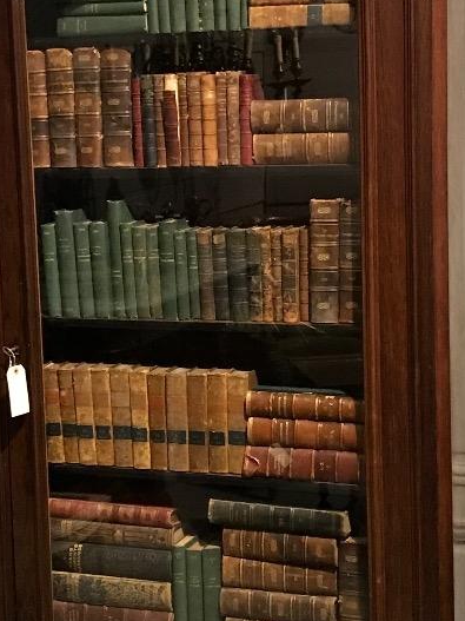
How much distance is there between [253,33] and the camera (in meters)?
2.49

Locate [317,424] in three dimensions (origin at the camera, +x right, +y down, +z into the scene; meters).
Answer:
(0.15, 0.20, 2.56)

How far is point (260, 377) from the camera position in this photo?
2.60 metres

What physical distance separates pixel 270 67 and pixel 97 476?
0.84 metres

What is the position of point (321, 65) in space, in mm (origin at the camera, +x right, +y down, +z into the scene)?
(153, -418, 2436)

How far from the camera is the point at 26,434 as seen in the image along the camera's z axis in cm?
269

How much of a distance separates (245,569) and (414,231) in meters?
0.72

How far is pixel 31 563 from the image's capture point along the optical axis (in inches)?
108

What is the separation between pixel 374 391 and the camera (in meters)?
2.47

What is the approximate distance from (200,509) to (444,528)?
0.48 meters

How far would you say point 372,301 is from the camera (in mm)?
2444

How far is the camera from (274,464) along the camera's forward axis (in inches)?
102

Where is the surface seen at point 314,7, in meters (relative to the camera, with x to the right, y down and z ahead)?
(0.14, -0.51, 2.42)

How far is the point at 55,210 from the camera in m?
2.65

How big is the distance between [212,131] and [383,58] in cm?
35

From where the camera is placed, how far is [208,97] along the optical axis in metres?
2.55

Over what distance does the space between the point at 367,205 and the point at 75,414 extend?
703mm

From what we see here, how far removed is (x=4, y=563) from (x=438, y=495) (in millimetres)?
864
